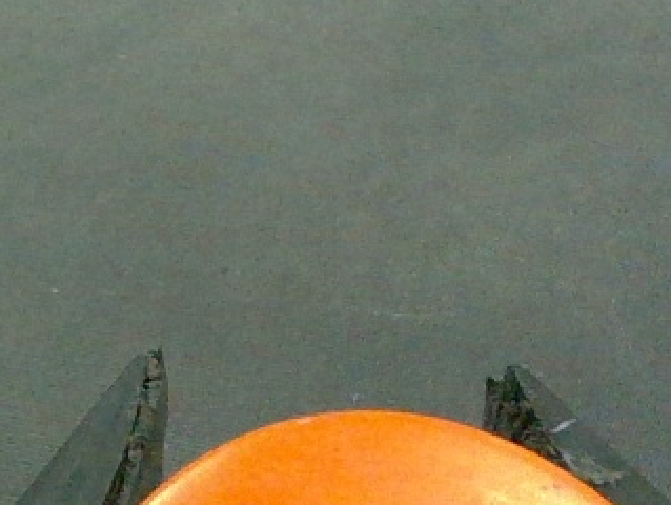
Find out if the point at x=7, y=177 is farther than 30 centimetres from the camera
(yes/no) yes
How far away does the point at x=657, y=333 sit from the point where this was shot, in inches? It's roughly 15.3 inches from the lens.
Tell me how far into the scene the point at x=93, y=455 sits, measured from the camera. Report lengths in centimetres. Approximately 8.5 centimetres.
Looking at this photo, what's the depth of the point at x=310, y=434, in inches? About 2.8 inches from the camera.
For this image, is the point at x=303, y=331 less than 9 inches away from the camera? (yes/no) no
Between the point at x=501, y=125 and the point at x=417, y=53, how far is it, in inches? The distance is about 4.3 inches.
